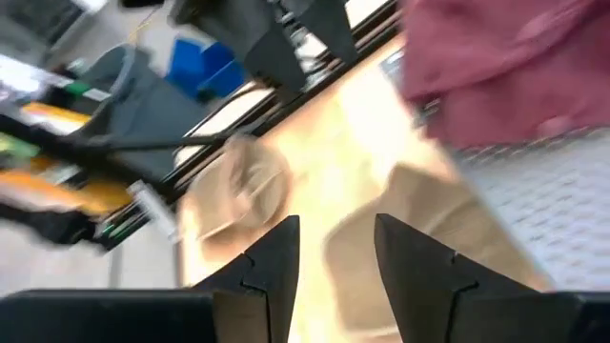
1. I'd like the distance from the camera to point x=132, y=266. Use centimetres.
210.5
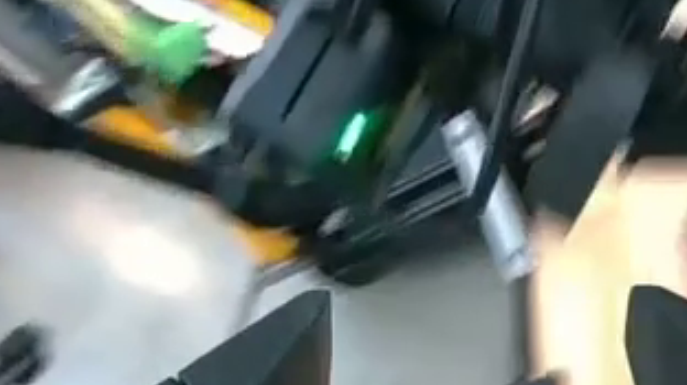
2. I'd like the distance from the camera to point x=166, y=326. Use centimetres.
292.1
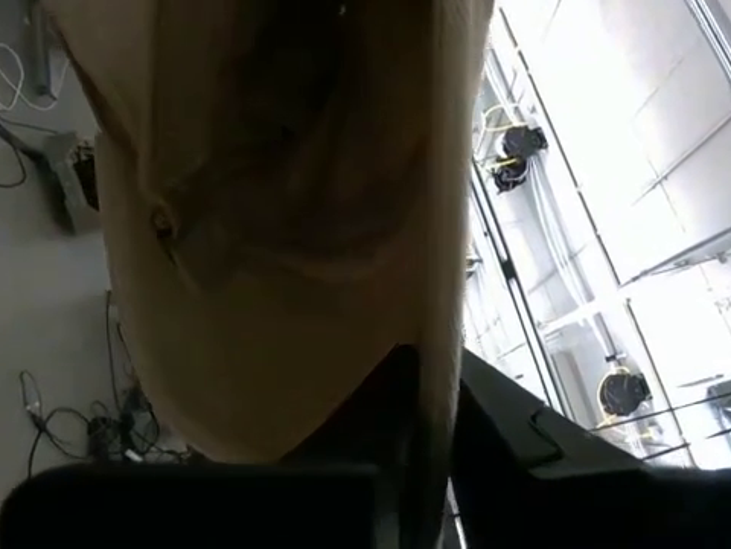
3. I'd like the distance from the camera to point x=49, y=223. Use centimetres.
234.8
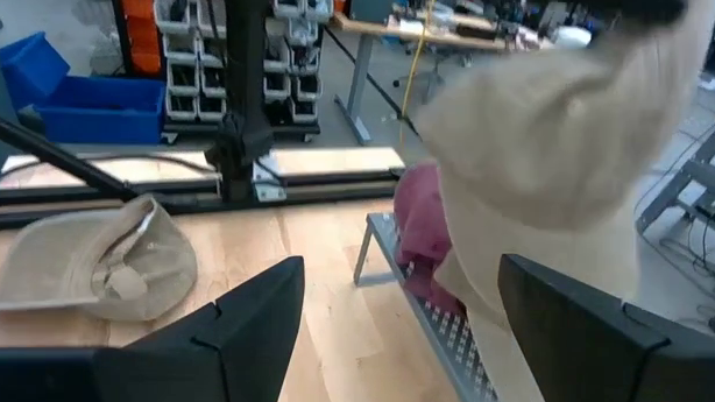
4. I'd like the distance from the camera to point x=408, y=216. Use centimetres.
48.2
